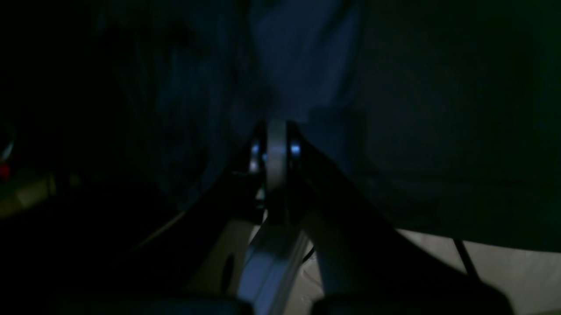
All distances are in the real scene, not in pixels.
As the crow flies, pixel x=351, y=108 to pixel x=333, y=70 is 31 mm.
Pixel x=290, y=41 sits 176 mm from the camera.
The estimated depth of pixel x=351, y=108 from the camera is 182 mm.
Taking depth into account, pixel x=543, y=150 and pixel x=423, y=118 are 77 mm apart.
